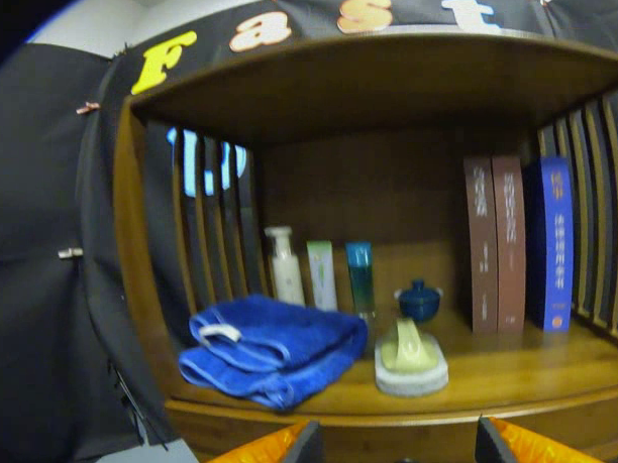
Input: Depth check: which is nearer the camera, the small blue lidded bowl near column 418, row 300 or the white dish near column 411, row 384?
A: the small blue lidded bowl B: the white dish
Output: B
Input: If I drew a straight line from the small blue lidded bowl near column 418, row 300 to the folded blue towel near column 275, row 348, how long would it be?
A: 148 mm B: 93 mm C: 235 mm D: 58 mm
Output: C
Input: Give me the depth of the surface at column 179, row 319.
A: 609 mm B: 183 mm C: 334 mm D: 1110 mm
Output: D
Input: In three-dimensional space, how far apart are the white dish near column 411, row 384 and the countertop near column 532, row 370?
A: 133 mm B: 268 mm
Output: A
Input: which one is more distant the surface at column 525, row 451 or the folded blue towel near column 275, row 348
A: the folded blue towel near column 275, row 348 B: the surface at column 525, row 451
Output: A
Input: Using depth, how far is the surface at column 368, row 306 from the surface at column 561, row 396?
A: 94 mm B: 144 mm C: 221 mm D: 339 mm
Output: D
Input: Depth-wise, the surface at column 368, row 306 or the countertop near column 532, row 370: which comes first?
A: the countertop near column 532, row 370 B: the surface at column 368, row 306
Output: A
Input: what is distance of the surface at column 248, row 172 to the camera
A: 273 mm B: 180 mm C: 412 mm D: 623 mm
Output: D
